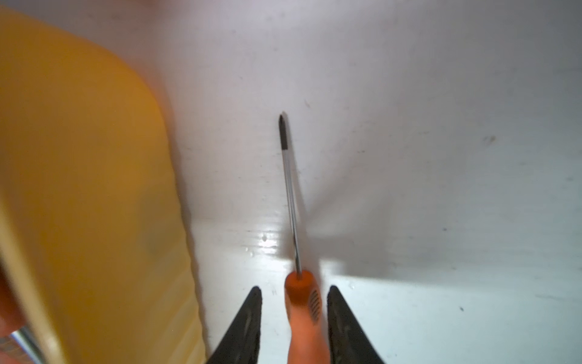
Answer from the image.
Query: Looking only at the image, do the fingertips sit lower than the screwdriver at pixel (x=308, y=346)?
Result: no
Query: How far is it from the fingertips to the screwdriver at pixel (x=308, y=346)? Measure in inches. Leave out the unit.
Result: 1.1
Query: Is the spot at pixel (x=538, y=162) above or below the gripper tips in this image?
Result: above
